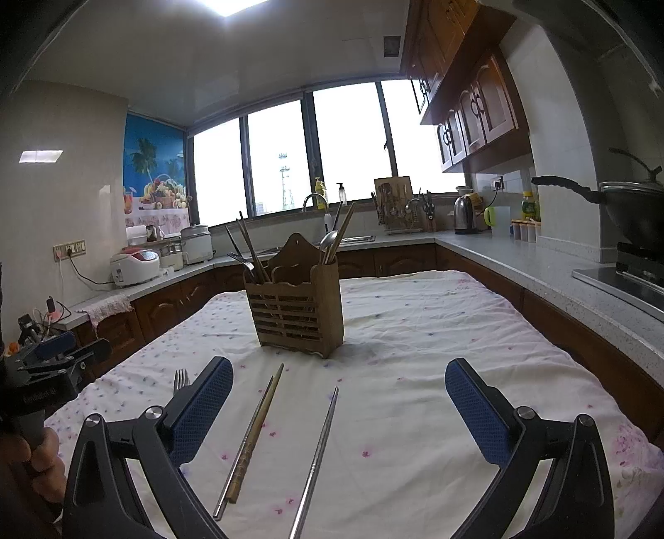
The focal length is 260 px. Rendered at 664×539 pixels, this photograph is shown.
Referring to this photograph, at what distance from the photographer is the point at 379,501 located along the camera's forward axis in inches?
5.44

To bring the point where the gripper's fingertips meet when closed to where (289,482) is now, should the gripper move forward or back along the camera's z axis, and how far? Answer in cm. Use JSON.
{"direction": "forward", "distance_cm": 3.5}

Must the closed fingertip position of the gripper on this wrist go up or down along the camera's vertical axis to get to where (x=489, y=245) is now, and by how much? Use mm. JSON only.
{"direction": "up", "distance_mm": 192}

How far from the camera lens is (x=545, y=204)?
0.674 metres

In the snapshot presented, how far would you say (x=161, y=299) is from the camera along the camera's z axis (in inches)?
43.89

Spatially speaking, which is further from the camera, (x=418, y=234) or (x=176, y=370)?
(x=418, y=234)

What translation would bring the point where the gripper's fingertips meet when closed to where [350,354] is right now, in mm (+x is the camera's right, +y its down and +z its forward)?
(19, 68, 243)

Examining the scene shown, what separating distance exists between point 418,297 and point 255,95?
2.363m

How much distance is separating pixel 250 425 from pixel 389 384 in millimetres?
168

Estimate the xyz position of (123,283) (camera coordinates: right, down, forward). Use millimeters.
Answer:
(-1268, -6, 1124)

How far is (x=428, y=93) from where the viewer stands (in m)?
1.239

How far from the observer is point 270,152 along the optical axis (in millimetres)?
2061

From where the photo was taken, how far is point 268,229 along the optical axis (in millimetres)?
2082

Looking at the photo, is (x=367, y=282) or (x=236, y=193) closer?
(x=367, y=282)

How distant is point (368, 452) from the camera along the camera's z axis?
0.629 feet

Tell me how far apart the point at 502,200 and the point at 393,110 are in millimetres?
1221

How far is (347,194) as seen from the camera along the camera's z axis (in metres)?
2.054

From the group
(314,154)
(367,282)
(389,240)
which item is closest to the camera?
(367,282)

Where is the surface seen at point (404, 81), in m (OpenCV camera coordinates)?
(0.615, -1.843, 1.710)

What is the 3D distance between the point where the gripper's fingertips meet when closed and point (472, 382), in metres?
0.069

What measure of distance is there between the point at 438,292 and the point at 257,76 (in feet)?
7.025

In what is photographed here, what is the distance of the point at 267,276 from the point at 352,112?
6.879 feet

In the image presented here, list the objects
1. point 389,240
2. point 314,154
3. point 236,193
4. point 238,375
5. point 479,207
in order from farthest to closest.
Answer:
point 236,193, point 314,154, point 479,207, point 389,240, point 238,375

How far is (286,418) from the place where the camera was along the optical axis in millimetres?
249

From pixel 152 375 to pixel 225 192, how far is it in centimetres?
225.9

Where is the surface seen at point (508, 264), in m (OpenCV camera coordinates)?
(0.439, -0.050, 0.546)
